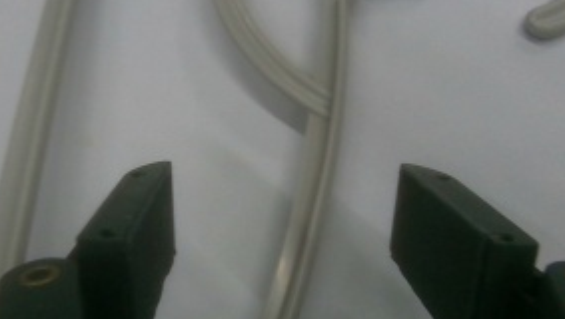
Question: How far off is the point at (452, 90) from whoever took this picture? Tell me briefly.
Answer: The depth is 0.142 m.

Question: Measure the point at (460, 272) to the point at (452, 90), straight line. Tell me briefly.
Answer: 0.081 m or so.

Question: At what distance from the camera does the point at (422, 66) appear? Tell me briefly.
Answer: I'd estimate 0.145 m.

